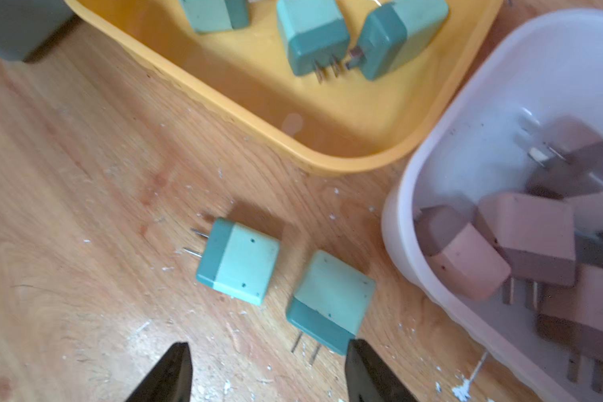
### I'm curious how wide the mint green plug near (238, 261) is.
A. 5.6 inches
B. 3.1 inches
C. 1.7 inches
C. 1.7 inches

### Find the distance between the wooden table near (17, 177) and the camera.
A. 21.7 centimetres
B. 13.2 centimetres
A. 21.7 centimetres

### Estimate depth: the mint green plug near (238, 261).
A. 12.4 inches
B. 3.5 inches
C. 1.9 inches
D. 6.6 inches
D. 6.6 inches

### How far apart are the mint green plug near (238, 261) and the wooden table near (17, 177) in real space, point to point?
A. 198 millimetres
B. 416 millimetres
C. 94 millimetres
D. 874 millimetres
A. 198 millimetres

